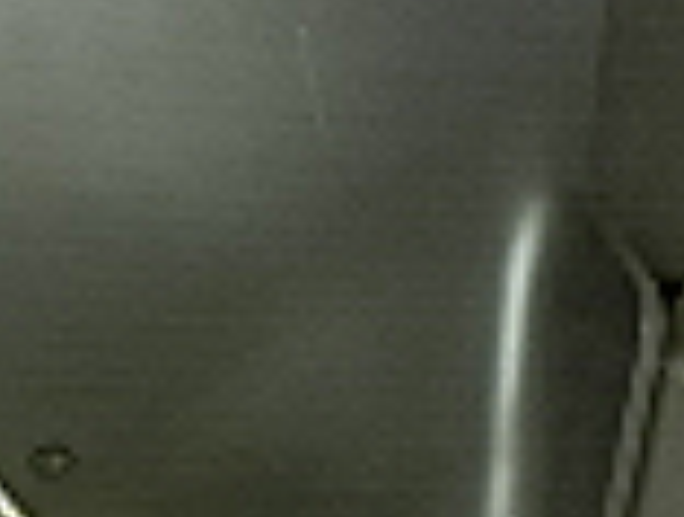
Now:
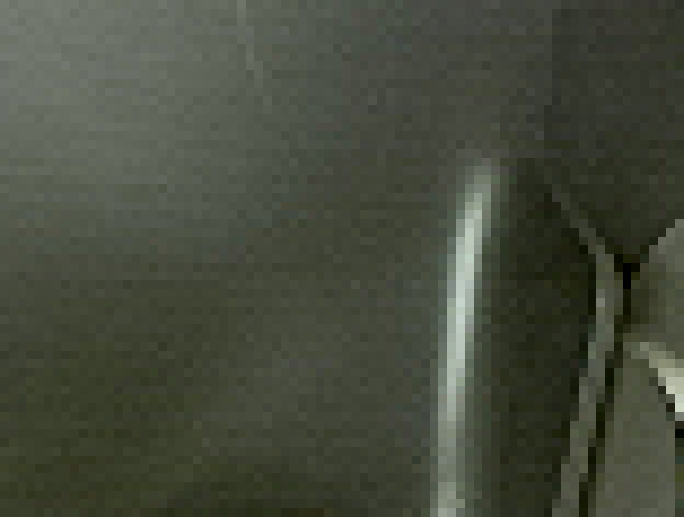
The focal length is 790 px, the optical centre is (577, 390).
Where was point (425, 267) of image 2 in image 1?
[478, 297]
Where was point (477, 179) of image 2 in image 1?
[526, 212]
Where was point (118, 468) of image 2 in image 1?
[203, 497]
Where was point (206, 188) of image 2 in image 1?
[278, 234]
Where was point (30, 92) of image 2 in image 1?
[123, 155]
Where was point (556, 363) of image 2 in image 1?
[603, 387]
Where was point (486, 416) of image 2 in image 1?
[536, 436]
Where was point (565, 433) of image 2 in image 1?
[609, 460]
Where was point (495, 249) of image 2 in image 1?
[543, 278]
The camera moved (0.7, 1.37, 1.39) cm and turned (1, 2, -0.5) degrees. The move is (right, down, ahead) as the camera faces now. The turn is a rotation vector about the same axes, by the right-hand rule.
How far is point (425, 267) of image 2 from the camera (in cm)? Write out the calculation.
Match in image 1: (478, 297)
Lens distortion: small
With the camera's turn undone = (478, 297) rotated by (-1, -2, 0.5) degrees = (451, 310)
Shift in y = 310 - 267 = 43 px
Pixels from centre = 310 - 390 = -80 px
Depth = (focal length * move down - pixels from centre * move ahead) / shift = (790 * 1.37 - (-80) * 1.39) / 43 = (1082.3 - (-111.2)) / 43 = 1193.5 / 43 = 27.8 cm
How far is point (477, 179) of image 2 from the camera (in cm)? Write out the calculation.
Match in image 1: (526, 212)
Lens distortion: small
With the camera's turn undone = (526, 212) rotated by (-1, -2, 0.5) degrees = (500, 225)
Shift in y = 225 - 179 = 46 px
Pixels from centre = 225 - 390 = -165 px
Depth = (focal length * move down - pixels from centre * move ahead) / shift = (790 * 1.37 - (-165) * 1.39) / 46 = (1082.3 - (-229.35)) / 46 = 1311.65 / 46 = 28.5 cm
